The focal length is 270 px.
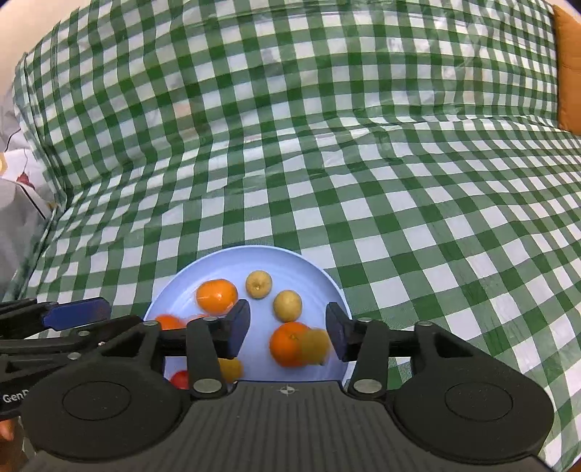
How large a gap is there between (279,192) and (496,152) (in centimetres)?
41.6

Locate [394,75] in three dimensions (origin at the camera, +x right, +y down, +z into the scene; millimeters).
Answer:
(207, -328, 429)

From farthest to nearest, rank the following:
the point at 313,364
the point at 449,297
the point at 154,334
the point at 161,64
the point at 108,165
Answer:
1. the point at 108,165
2. the point at 161,64
3. the point at 449,297
4. the point at 313,364
5. the point at 154,334

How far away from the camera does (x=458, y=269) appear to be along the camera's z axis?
0.822 ft

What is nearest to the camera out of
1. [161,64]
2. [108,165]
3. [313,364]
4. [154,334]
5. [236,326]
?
[154,334]

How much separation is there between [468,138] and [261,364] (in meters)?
0.516

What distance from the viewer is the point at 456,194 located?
31.5cm

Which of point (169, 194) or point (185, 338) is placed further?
point (169, 194)

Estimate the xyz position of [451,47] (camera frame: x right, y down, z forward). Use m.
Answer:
(0.341, -0.410, 0.378)

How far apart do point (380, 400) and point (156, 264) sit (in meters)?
0.323

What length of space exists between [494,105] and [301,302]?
65.1 centimetres

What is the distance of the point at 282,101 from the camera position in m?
0.460

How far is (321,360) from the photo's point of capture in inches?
7.93

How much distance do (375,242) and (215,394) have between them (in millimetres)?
267

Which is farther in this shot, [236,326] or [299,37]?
[299,37]

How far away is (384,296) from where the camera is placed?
249 mm

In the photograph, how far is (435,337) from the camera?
0.078 meters

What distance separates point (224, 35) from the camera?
368 mm

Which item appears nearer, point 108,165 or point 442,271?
point 442,271

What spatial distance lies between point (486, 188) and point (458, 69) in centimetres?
31.4

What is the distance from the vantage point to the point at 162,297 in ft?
0.829

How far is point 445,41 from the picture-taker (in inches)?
14.67

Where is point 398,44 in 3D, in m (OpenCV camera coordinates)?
(0.212, -0.384, 0.387)
